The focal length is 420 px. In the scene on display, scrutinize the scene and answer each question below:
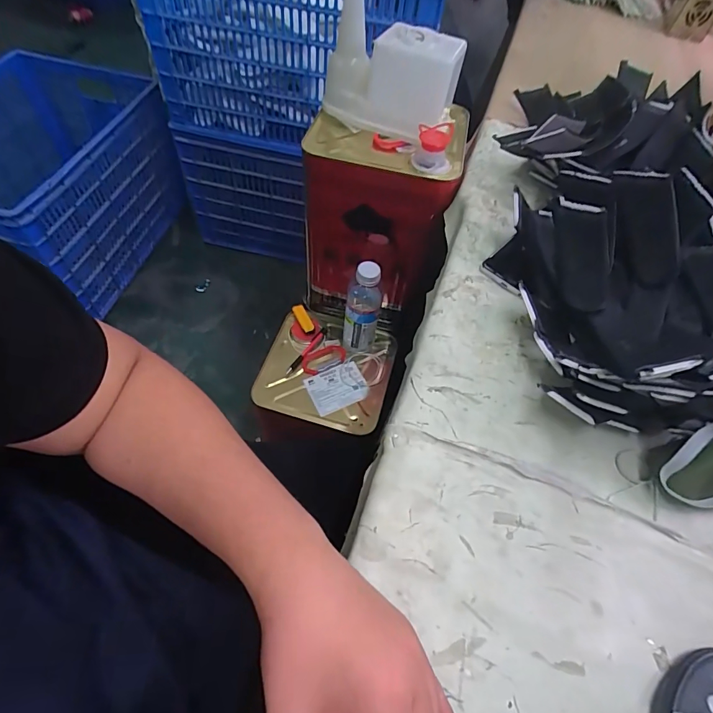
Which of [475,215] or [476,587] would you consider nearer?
[476,587]

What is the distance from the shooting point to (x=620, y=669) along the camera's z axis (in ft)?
0.953

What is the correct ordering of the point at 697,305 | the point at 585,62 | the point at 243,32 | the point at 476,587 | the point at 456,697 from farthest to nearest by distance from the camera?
the point at 243,32, the point at 585,62, the point at 697,305, the point at 476,587, the point at 456,697

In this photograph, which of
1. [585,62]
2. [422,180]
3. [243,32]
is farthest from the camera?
[243,32]

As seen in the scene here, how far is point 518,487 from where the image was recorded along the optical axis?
356mm

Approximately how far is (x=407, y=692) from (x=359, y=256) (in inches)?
24.60

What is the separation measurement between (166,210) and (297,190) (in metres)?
0.545

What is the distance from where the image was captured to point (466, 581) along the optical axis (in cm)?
31.2

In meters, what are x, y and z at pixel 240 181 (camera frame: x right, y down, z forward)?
(-0.364, -0.550, 1.315)

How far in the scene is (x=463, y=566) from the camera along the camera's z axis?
1.043 feet

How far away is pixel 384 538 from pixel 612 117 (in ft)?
2.126

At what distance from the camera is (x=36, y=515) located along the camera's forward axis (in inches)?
12.31

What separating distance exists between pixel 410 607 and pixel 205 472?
6.89 inches

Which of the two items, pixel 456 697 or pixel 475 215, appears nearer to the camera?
pixel 456 697

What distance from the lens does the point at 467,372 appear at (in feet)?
1.375

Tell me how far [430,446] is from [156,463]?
0.721 feet

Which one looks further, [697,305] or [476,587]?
[697,305]

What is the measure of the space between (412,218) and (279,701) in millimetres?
611

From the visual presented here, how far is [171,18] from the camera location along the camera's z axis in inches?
39.26

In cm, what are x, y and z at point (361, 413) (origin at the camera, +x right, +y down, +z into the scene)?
(0.9, 10.6, 78.3)

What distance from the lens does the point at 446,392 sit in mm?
405

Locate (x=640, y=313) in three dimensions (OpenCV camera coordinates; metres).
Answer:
(0.282, -0.042, 0.416)

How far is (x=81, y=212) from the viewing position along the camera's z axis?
1155mm
